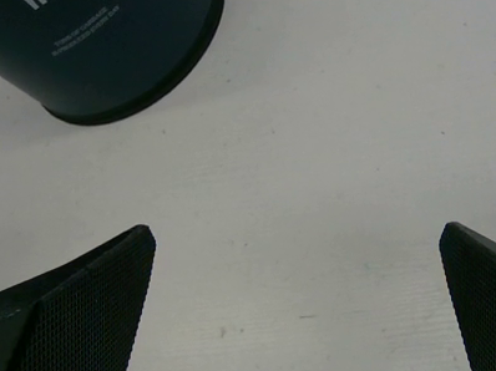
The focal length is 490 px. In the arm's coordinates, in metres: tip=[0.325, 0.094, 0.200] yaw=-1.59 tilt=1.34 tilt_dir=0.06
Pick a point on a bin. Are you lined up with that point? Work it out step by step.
Bin: pixel (106, 25)
Going straight down, the gripper lands at: (402, 317)
Error right in the picture ≈ -0.192 m
Error up in the picture ≈ 0.215 m
Picture right, in the arm's axes = (cos(yaw), sin(yaw)) = (cos(-1.59), sin(-1.59)) = (-0.019, -1.000)
Picture up, in the arm's axes = (-sin(yaw), cos(yaw)) = (1.000, -0.019)
Move = error right × picture right + error up × picture up = -0.192 × (-0.019, -1.000) + 0.215 × (1.000, -0.019) = (0.219, 0.188) m
Goal = tip + move = (0.325, 0.094) + (0.219, 0.188) = (0.544, 0.282) m
Length of the move = √(0.219² + 0.188²) = 0.289 m
Lined up (within 0.02 m)? 0.289 ≥ 0.02, so no
